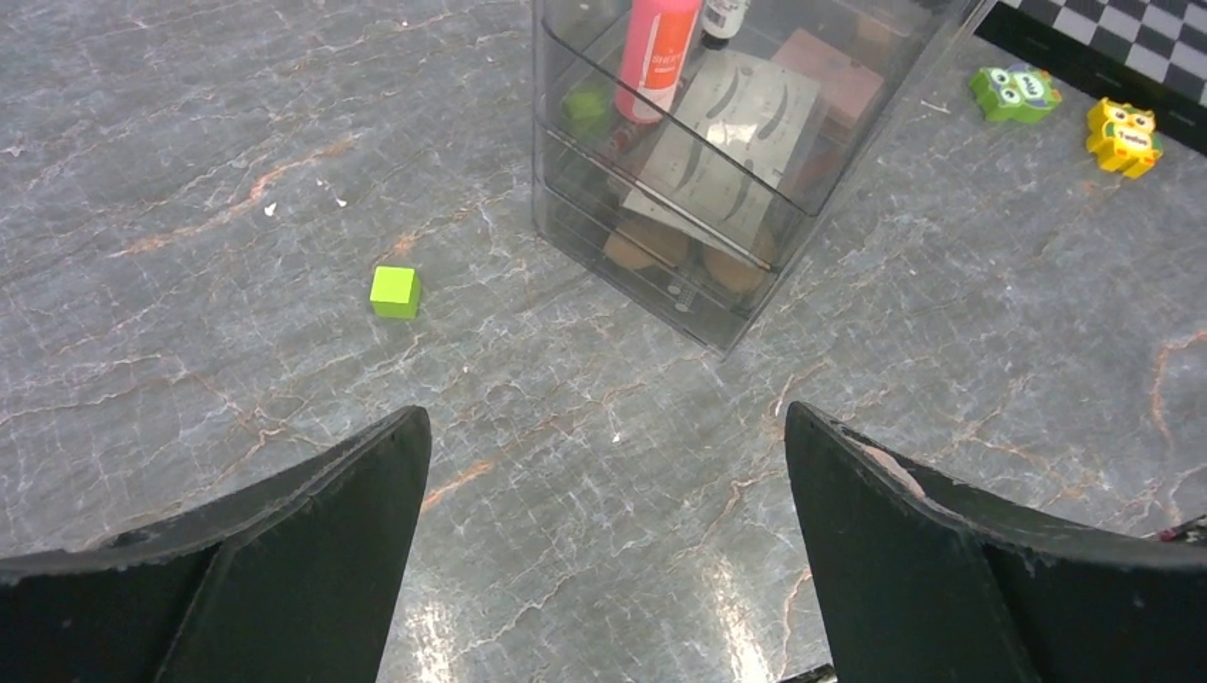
The lime green square @ x=396, y=281 is approximately 3.0 centimetres in width.
